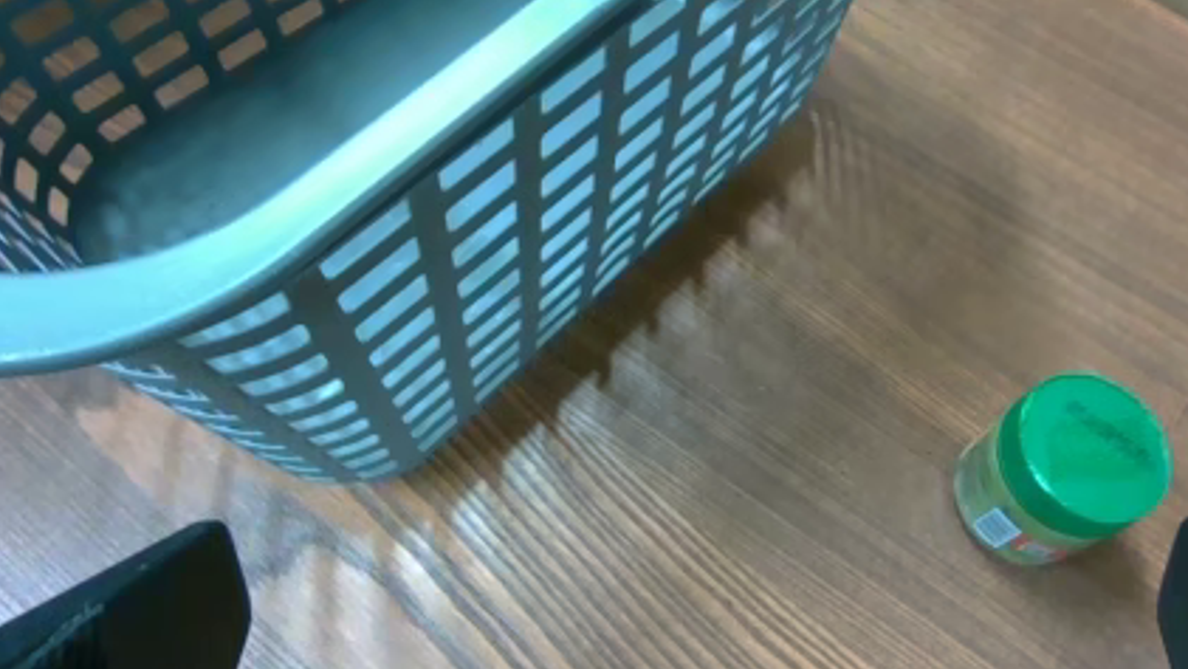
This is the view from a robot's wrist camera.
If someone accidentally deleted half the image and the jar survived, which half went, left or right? left
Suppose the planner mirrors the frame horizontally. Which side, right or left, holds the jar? left
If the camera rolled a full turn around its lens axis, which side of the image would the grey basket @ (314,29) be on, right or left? left
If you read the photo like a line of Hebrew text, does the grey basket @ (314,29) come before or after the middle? after
